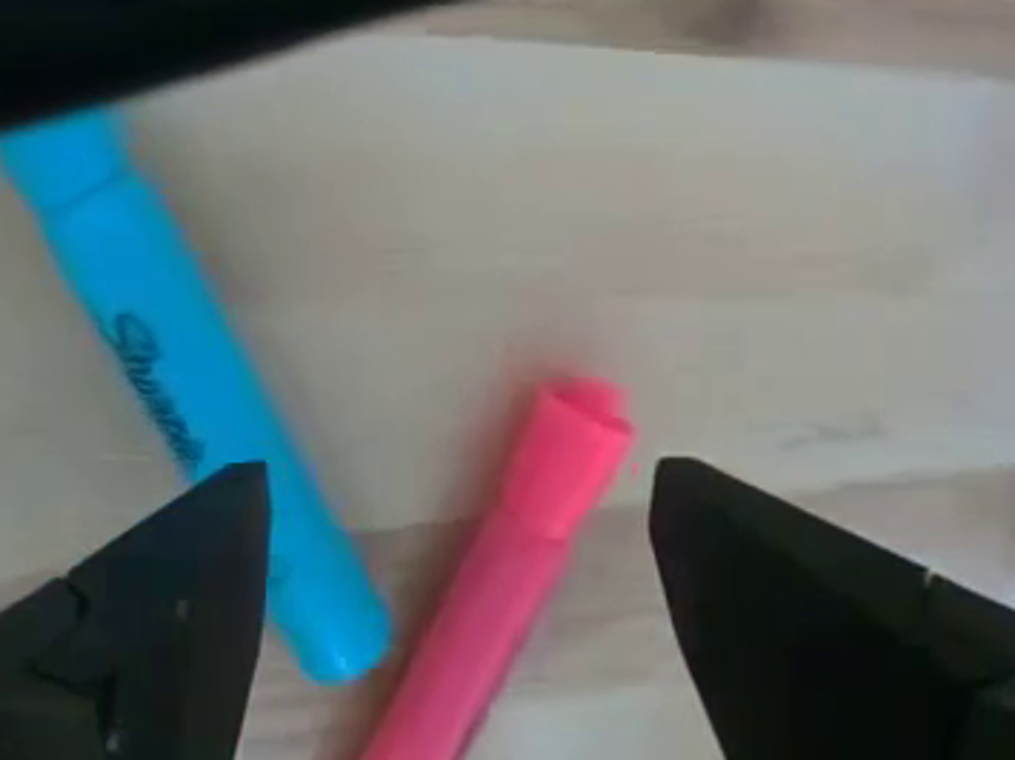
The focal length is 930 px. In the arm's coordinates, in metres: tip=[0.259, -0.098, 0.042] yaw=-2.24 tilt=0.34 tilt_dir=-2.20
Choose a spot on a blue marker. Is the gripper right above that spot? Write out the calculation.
Blue marker: at (181, 407)
Where the gripper would land: (339, 358)
Error right in the picture ≈ -0.028 m
Error up in the picture ≈ 0.000 m
Picture right, in the arm's axes = (cos(yaw), sin(yaw)) = (cos(-2.24), sin(-2.24)) = (-0.620, -0.784)
Picture up, in the arm's axes = (-sin(yaw), cos(yaw)) = (0.784, -0.620)
Move = error right * picture right + error up * picture up = -0.028 * (-0.620, -0.784) + 0.000 * (0.784, -0.620) = (0.017, 0.022) m
Goal = tip + move = (0.259, -0.098) + (0.017, 0.022) = (0.276, -0.076) m
Distance to move = sqrt(0.017^2 + 0.022^2) = 0.028 m
Lined up (within 0.02 m)? 0.028 >= 0.02, so no
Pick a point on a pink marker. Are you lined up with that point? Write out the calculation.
Pink marker: at (501, 595)
Where the gripper would land: (339, 358)
Error right in the picture ≈ 0.026 m
Error up in the picture ≈ -0.044 m
Picture right, in the arm's axes = (cos(yaw), sin(yaw)) = (cos(-2.24), sin(-2.24)) = (-0.620, -0.784)
Picture up, in the arm's axes = (-sin(yaw), cos(yaw)) = (0.784, -0.620)
Move = error right * picture right + error up * picture up = 0.026 * (-0.620, -0.784) + (-0.044) * (0.784, -0.620) = (-0.051, 0.007) m
Goal = tip + move = (0.259, -0.098) + (-0.051, 0.007) = (0.208, -0.091) m
Distance to move = sqrt((-0.051)^2 + 0.007^2) = 0.051 m
Lined up (within 0.02 m)? 0.051 >= 0.02, so no
